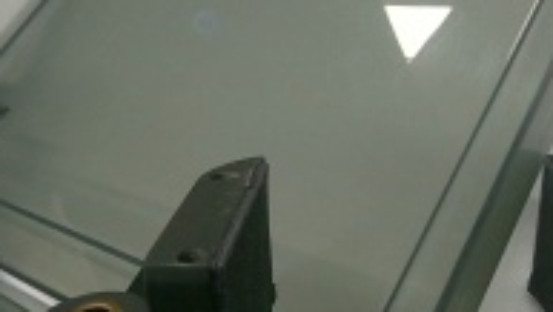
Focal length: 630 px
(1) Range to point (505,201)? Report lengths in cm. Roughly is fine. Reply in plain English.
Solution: Roughly 11cm.
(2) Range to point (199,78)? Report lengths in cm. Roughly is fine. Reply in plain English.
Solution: Roughly 18cm.
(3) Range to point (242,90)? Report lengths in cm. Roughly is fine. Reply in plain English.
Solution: Roughly 16cm.
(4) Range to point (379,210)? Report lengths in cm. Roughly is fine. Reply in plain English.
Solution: Roughly 12cm.
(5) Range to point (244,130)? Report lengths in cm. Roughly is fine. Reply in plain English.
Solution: Roughly 15cm.
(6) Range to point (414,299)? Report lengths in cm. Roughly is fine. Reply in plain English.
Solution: Roughly 11cm.
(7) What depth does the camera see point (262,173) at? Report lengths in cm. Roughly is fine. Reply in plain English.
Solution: The camera is 10cm from point (262,173).
